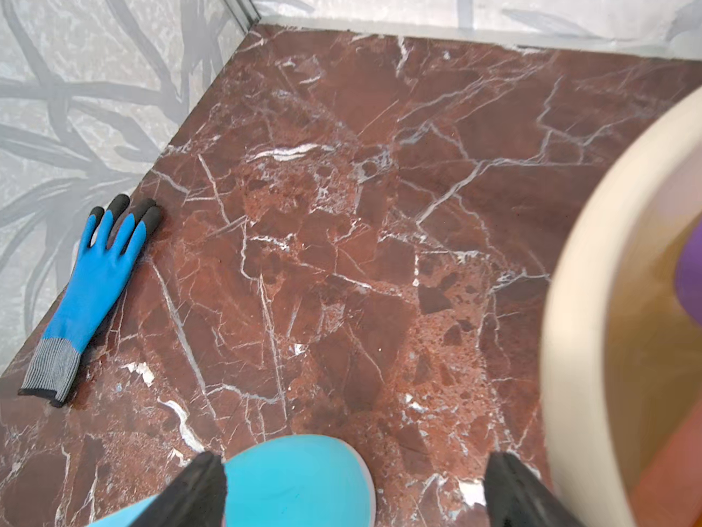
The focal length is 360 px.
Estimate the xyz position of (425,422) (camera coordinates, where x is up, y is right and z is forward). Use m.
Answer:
(-0.110, 0.055, 0.272)

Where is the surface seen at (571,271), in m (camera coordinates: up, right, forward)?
(-0.002, 0.063, 0.104)

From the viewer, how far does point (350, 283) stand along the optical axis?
34.0 cm

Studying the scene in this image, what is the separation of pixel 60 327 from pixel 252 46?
0.448 metres

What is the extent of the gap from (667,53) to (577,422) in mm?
378

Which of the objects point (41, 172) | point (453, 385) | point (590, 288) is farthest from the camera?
point (41, 172)

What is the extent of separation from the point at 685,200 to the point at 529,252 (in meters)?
0.158

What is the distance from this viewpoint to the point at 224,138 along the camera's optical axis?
495mm

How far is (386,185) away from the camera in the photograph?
36.6 cm

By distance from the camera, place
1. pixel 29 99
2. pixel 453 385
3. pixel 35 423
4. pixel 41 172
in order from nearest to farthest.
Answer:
pixel 453 385
pixel 35 423
pixel 29 99
pixel 41 172

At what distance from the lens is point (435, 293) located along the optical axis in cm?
30.6

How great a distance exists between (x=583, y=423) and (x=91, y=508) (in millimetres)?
440

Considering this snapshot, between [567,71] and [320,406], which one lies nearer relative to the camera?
[320,406]

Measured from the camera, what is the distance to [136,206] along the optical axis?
1.542 feet

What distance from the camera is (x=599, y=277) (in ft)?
0.333

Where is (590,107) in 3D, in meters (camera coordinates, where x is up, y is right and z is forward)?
(0.128, 0.211, 0.317)

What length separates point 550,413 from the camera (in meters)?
0.095

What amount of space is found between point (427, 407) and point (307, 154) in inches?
11.37

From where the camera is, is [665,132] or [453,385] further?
[453,385]

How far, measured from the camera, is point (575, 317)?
0.099m

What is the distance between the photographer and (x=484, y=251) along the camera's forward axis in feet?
0.998

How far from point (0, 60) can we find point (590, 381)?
24.90 inches
